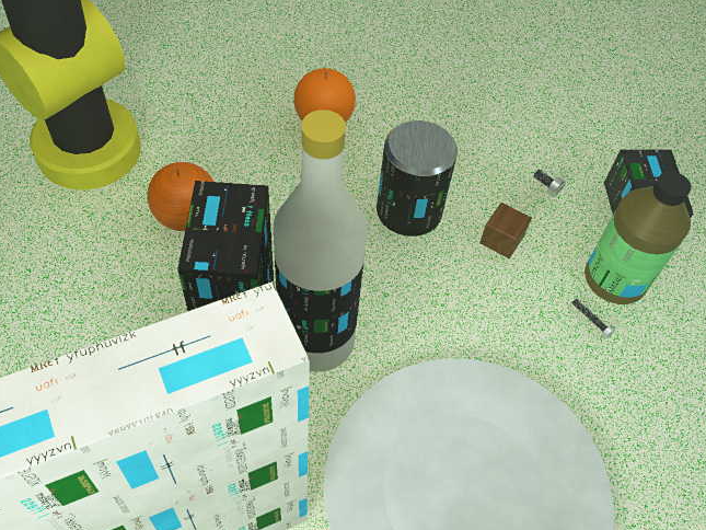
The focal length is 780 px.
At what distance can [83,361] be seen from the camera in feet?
1.35

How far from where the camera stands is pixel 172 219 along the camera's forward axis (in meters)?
0.80

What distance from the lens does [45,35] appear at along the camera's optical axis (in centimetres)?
71.4

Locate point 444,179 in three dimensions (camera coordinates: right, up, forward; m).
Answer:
(0.092, 0.086, 0.787)

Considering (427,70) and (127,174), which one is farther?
(427,70)

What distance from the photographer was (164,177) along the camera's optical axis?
80.0cm

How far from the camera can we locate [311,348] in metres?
0.72

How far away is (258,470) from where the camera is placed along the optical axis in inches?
20.62

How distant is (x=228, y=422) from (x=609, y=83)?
767 mm

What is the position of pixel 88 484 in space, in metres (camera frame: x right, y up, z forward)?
(-0.145, -0.120, 0.424)

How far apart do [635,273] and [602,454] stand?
0.595 ft

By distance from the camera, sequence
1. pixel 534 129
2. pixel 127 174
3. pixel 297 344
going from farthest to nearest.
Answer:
pixel 534 129 → pixel 127 174 → pixel 297 344

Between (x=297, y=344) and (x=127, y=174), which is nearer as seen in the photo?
(x=297, y=344)

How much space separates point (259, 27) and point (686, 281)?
61.5cm

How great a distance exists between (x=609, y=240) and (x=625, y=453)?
207 millimetres

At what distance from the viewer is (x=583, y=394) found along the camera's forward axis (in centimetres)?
76.2

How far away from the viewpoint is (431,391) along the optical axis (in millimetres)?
743
